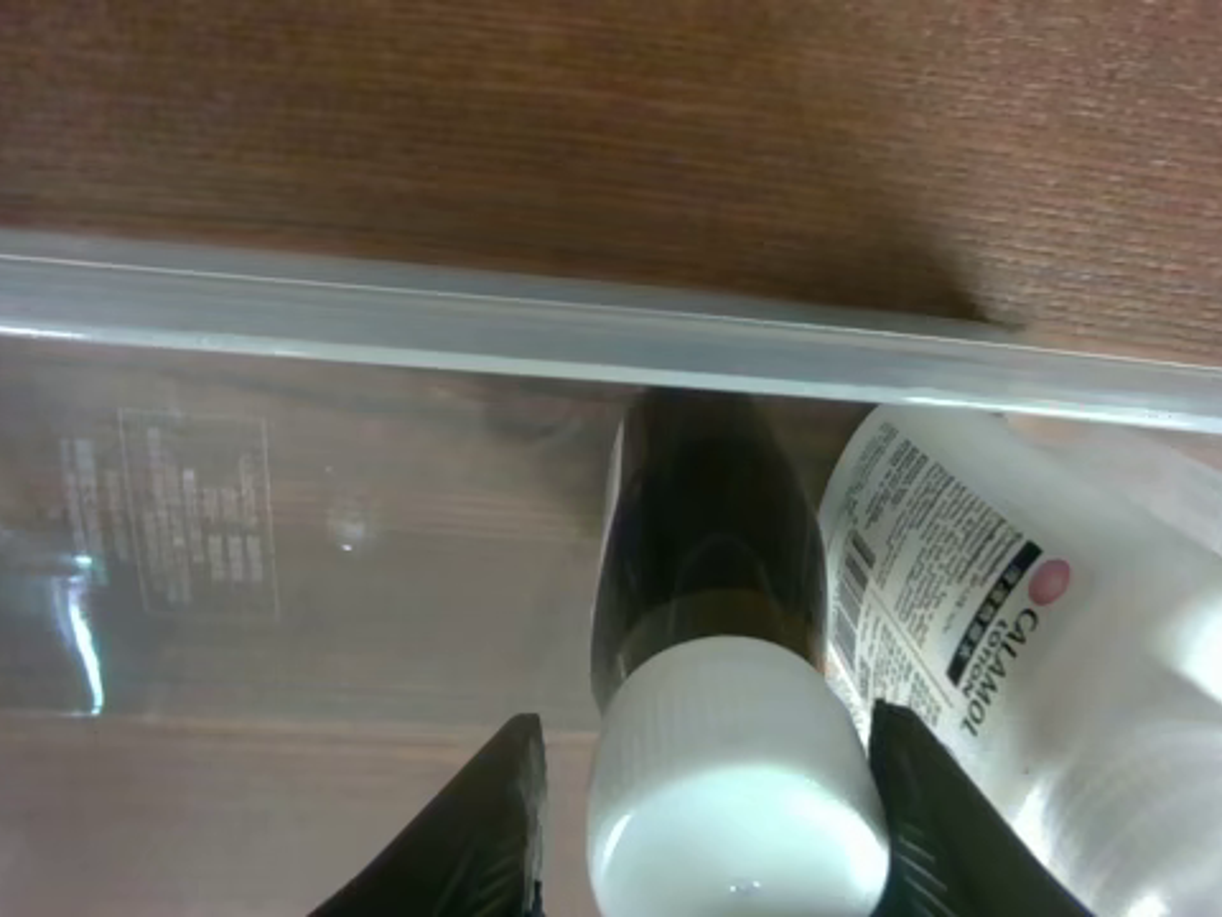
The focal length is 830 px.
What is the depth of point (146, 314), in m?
0.169
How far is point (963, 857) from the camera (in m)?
0.068
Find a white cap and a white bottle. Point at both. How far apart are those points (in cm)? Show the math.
White cap: pixel (737, 824), depth ≈ 7.5 cm
White bottle: pixel (1070, 638), depth ≈ 10.2 cm
Offset across the image ≈ 4.5 cm
Depth offset = 10.2 − 7.5 = 2.7 cm
Distance = √(offset across the image² + depth offset²) = √(4.5² + 2.7²) = 5.2 cm
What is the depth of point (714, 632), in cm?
9.5
